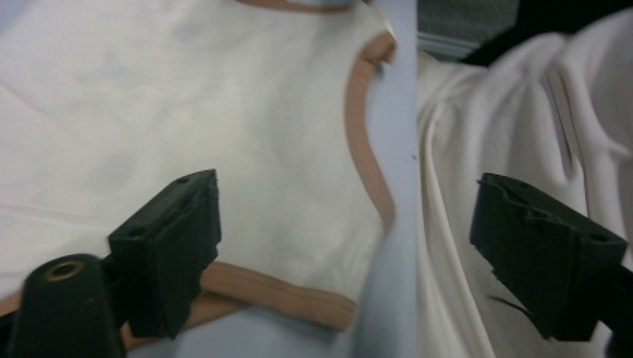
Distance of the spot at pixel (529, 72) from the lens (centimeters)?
23 cm from the camera.
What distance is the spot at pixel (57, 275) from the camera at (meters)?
About 0.06 m from the camera.
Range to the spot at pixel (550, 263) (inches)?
Depth: 3 in.
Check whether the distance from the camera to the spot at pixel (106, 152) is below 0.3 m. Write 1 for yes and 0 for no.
1
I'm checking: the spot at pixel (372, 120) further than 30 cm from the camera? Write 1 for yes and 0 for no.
0
